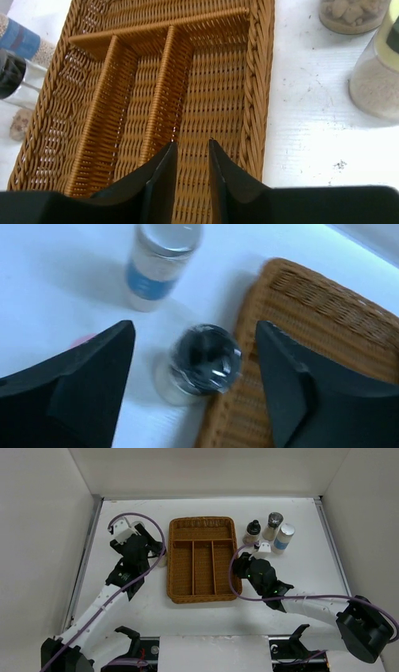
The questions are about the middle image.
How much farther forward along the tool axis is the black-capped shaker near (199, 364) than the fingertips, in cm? I'd say 4.0 centimetres.
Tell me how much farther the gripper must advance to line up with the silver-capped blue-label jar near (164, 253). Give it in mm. Close to 111 millimetres.
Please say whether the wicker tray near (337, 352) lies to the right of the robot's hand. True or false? True
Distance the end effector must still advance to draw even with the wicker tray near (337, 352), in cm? 13.4 centimetres or so.
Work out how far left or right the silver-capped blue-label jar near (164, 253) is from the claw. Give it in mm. From here, 29 millimetres to the left.
